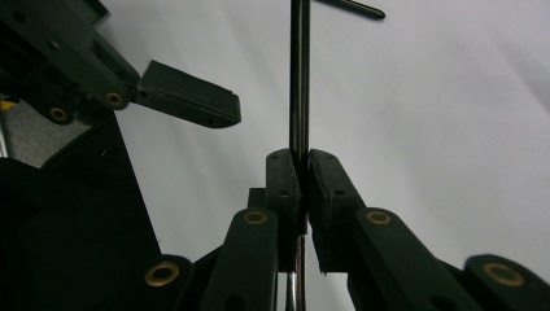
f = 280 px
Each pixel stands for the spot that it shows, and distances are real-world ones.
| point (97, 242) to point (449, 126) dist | 0.31 m |
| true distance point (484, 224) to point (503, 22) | 0.15 m |
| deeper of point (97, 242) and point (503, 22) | Point (97, 242) |
